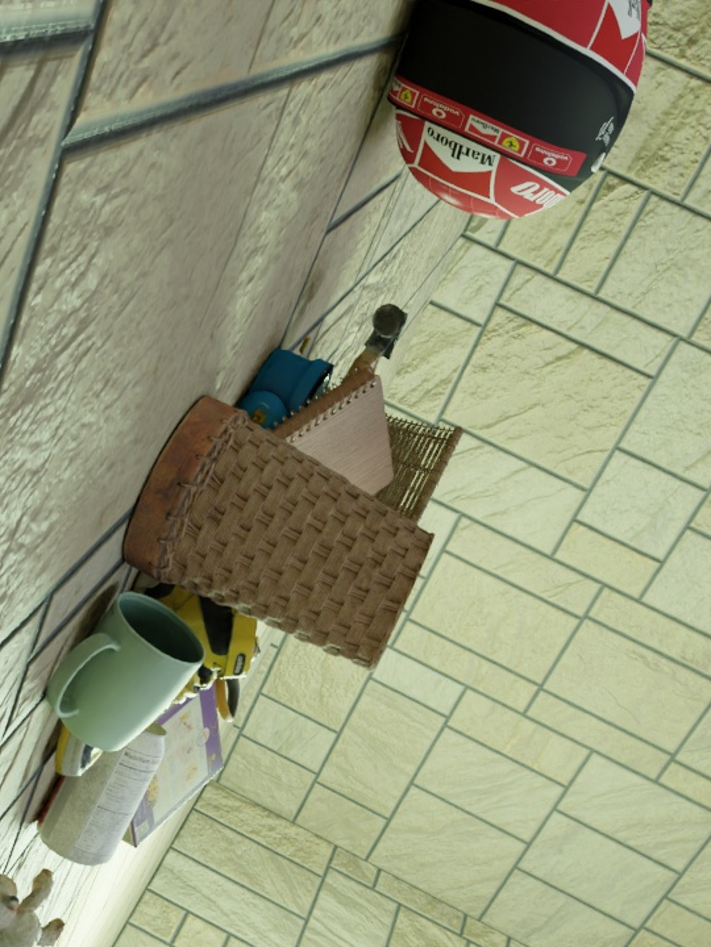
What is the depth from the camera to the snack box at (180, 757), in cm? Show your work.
Opposite edges: (215, 689), (132, 845)
Real size parallel to the image plane ≈ 18.7 cm
Apparent size = √((215 - 132)² + (845 - 689)²) = 177 px
Focal length ≈ 1210 px
Depth = focal length · real size / apparent size = 1210 · 18.7 / 177 = 127.8 cm
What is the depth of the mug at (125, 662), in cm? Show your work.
Opposite edges: (173, 613), (72, 735)
Real size parallel to the image plane ≈ 12.2 cm
Apparent size = √((173 - 72)² + (735 - 613)²) = 158 px
Depth = focal length · real size / apparent size = 1210 · 12.2 / 158 = 93.4 cm
